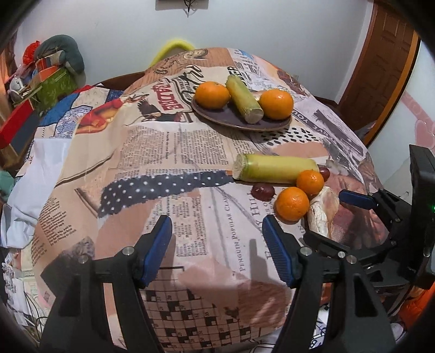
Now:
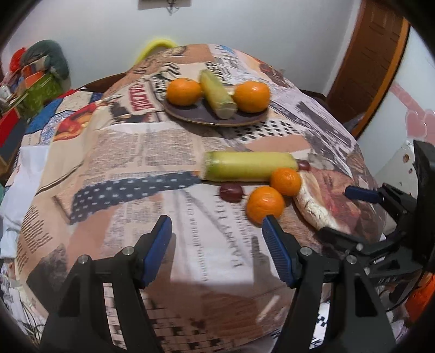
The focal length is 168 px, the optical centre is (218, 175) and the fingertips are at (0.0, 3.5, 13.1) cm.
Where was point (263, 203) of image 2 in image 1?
[292, 202]
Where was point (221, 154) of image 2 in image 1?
[254, 156]
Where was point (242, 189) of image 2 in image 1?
[273, 189]
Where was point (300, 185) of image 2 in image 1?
[322, 187]
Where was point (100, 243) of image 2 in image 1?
[136, 236]
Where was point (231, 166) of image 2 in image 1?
[263, 168]
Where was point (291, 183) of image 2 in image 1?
[315, 185]
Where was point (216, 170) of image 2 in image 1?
[250, 171]
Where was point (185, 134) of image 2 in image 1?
[216, 136]
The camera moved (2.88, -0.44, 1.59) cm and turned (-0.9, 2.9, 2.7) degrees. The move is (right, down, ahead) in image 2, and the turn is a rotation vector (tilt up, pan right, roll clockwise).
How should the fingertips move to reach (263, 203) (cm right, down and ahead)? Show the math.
Match in image 1: (292, 202)
Lens distortion: too large to triangulate
Estimated depth ≈ 14.7 cm
Right of the camera ≈ 4.1 cm
Down from the camera ≈ 2.6 cm
Offset = (right, down, depth) - fingertips = (4.1, 2.6, 14.7) - (0.0, 3.5, 13.1) = (4.1, -0.9, 1.6) cm
Would closing now pinch that exact spot? no
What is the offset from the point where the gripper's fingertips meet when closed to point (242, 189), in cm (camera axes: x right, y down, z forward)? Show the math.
Match in image 1: (273, 189)
Lens distortion: too large to triangulate
Estimated depth ≈ 17.0 cm
Right of the camera = (x - centre x) * depth / focal length = (242 - 218) * 17.0 / 168 = 2.4 cm
Down from the camera = (y - centre y) * depth / focal length = (189 - 175) * 17.0 / 168 = 1.4 cm
Offset = (right, down, depth) - fingertips = (2.4, 1.4, 17.0) - (0.0, 3.5, 13.1) = (2.4, -2.1, 3.9) cm
Would closing now pinch that exact spot? no
